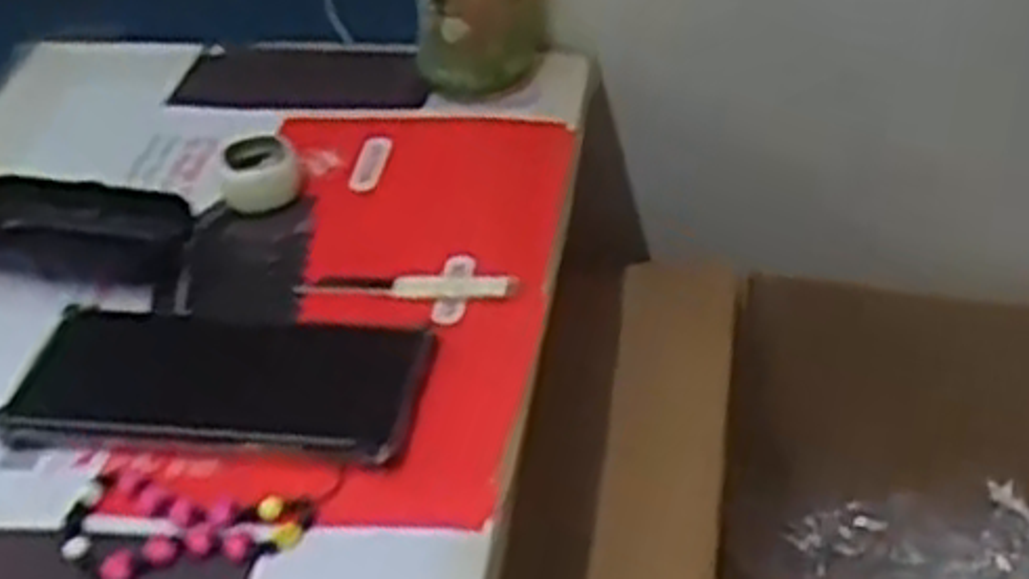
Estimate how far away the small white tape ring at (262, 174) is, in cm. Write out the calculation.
Opposite edges: (220, 177), (304, 177)
Physical size: about 4.1 cm
Apparent size = 304 - 220 = 84 px
Focal length: about 1380 px
Depth = focal length * physical size / apparent size = 1380 * 4.1 / 84 = 67.4 cm
